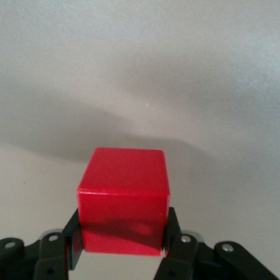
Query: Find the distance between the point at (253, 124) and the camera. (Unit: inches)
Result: Estimated at 7.9 in.
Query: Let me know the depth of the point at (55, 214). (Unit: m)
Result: The point at (55, 214) sits about 0.261 m away.
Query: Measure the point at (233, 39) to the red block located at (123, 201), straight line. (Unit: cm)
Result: approx 14.6 cm
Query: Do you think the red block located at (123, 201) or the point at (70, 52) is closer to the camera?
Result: Looks like the red block located at (123, 201).
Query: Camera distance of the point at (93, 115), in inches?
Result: Close to 8.2 in.
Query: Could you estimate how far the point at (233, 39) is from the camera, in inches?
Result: Estimated at 6.8 in.
